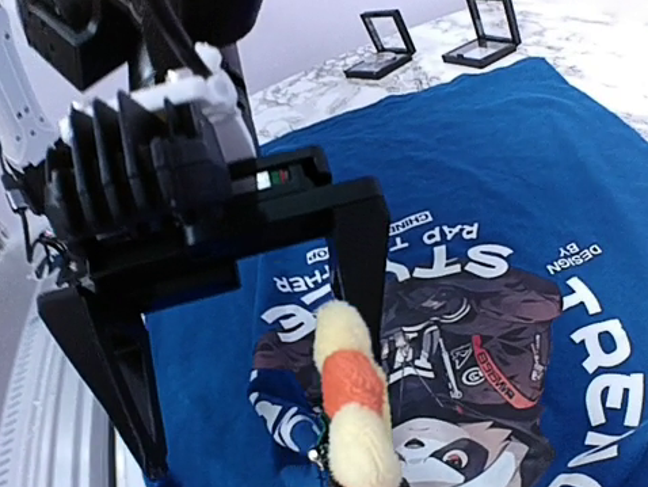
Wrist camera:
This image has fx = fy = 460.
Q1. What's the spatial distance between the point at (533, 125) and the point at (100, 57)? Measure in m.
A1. 0.333 metres

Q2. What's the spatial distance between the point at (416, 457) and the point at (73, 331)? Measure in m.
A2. 0.153 metres

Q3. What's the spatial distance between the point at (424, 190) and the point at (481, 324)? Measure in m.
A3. 0.136 metres

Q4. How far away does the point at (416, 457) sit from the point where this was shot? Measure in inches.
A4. 7.5 inches

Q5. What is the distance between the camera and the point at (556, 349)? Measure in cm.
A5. 20.7 centimetres

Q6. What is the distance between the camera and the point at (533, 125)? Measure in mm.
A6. 361 millimetres

